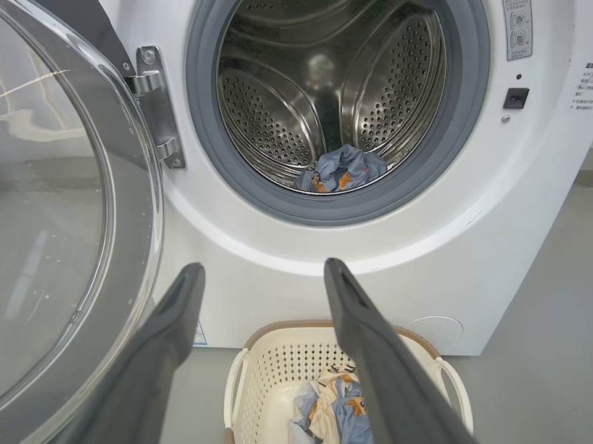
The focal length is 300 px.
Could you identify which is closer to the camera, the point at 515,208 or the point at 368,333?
the point at 368,333

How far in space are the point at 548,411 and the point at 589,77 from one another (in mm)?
511

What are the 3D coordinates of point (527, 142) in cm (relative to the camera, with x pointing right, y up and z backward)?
(26.8, 9.2, -36.3)

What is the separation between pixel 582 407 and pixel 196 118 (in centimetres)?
75.0

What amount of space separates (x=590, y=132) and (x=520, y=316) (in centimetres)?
46.4

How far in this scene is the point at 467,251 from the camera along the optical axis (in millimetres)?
446

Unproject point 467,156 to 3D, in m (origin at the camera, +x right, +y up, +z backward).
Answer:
(0.209, 0.080, -0.386)

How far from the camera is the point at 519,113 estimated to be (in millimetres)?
352

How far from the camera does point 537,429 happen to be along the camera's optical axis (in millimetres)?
489

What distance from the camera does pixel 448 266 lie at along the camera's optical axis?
461mm

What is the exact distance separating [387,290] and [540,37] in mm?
361

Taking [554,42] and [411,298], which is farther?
[411,298]

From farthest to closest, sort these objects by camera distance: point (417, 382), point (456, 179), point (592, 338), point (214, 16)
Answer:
point (592, 338), point (456, 179), point (214, 16), point (417, 382)

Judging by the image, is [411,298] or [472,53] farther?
[411,298]

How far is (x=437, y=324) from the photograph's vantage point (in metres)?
0.529

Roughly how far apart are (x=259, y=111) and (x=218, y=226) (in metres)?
0.404

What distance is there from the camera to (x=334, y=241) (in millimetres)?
462

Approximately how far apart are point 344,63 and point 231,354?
65.9 centimetres

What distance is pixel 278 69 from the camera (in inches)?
26.29

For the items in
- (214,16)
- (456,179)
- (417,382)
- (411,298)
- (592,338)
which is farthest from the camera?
(592,338)

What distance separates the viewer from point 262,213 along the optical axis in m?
0.439

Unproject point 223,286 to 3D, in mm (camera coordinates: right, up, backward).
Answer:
(-119, -106, -491)

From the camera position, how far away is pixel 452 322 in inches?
20.73
